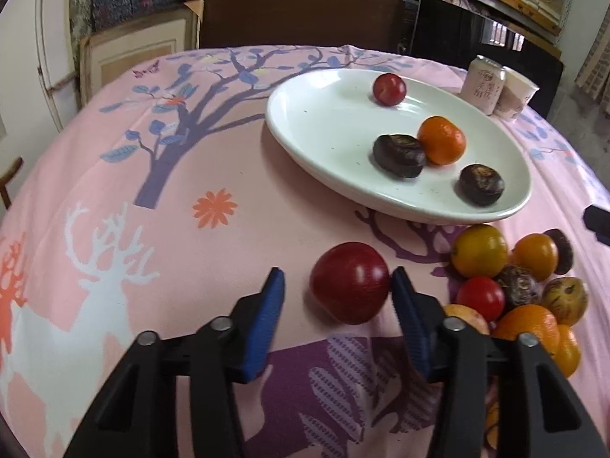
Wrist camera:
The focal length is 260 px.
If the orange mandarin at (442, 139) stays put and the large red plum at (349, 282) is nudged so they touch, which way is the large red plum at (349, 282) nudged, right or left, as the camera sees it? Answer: Right
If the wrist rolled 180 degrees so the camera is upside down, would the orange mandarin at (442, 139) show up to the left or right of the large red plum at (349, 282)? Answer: Left
